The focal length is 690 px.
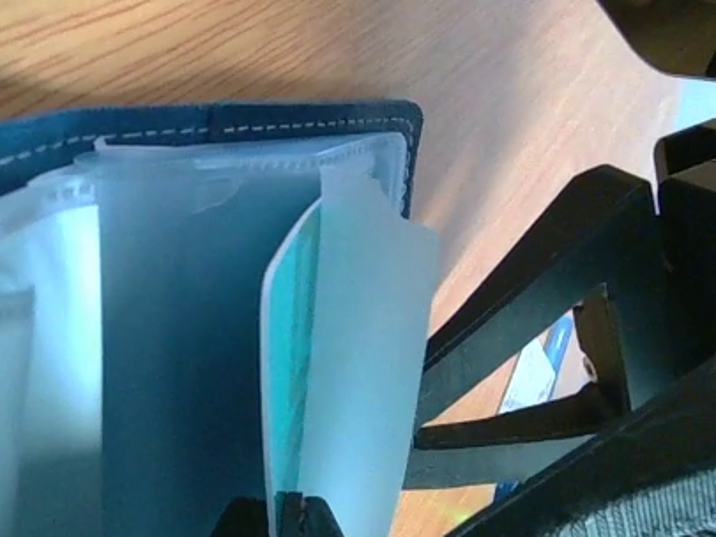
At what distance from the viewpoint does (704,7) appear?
109 millimetres

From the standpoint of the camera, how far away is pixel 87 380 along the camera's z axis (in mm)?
76

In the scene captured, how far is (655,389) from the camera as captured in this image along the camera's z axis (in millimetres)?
149

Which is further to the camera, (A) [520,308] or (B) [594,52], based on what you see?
(B) [594,52]

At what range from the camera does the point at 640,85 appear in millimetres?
354

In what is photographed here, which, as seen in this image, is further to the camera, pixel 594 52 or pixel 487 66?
pixel 594 52

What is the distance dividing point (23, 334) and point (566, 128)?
21.6 centimetres

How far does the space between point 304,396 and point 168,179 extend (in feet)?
0.167

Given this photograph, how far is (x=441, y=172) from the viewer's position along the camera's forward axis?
15.8 cm

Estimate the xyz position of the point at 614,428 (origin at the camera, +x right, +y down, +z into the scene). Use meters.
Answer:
(0.033, 0.021, 0.095)

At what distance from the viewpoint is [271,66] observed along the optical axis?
0.307 ft

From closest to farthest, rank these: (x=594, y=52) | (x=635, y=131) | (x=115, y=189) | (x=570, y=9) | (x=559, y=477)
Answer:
1. (x=115, y=189)
2. (x=559, y=477)
3. (x=570, y=9)
4. (x=594, y=52)
5. (x=635, y=131)

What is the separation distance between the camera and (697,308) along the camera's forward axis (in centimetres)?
14.4

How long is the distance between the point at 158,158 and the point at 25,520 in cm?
4.3

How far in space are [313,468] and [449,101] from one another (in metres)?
0.082

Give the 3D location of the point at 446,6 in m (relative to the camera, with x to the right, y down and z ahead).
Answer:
(0.017, -0.050, 0.137)

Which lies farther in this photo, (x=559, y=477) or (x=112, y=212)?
(x=559, y=477)

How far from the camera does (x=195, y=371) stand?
9.2cm

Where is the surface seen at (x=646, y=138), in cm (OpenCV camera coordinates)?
(16.5, -7.5, 42.5)

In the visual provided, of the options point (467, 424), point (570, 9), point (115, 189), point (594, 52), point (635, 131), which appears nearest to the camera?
point (115, 189)

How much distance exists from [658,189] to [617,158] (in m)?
0.234

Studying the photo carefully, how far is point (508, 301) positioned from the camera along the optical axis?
0.134m

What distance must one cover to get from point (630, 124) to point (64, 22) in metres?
0.341
